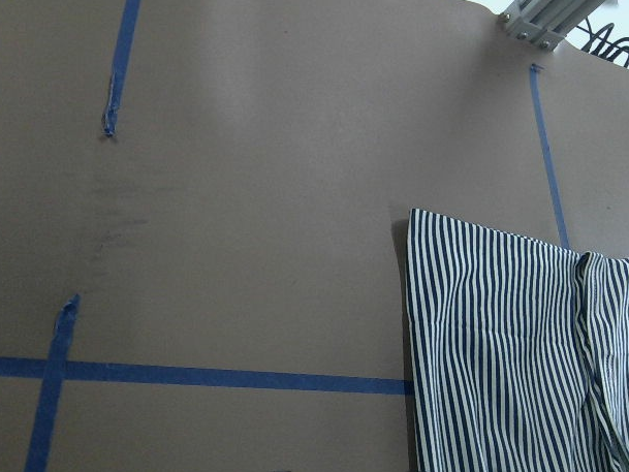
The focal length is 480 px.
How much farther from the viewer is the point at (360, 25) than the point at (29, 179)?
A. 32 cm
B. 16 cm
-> B
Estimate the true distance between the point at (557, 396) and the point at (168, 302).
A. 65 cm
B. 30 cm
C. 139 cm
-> B
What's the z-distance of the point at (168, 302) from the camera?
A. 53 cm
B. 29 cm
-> B
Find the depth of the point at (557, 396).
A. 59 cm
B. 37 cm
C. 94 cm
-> B
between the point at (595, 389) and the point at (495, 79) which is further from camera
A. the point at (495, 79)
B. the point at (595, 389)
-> A
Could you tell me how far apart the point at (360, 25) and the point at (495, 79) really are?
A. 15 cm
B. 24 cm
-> A
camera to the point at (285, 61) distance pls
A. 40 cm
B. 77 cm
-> A
